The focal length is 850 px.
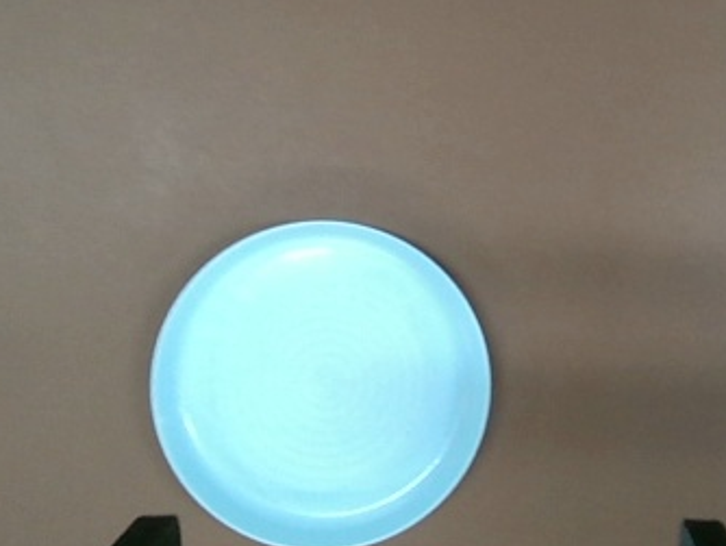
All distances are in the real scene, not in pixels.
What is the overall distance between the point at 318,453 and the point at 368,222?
0.443 feet

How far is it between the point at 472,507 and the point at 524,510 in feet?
0.10

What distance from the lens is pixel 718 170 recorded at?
477 mm

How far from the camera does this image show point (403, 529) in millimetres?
483

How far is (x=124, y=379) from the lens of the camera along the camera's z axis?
50.0 cm

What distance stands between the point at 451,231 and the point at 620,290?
0.349ft

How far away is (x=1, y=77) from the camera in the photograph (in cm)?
49.2

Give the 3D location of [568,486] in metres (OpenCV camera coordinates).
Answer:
(0.123, 0.127, 0.494)

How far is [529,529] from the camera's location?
0.50 meters

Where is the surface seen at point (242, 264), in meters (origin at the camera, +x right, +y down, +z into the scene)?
(-0.065, -0.005, 0.484)

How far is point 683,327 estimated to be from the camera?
0.48 m

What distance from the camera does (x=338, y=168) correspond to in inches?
19.17

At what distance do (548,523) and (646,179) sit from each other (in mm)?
213

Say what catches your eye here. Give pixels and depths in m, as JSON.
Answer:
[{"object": "blue plate", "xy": [322, 386], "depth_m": 0.491}]

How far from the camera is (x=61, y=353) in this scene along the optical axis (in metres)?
0.50
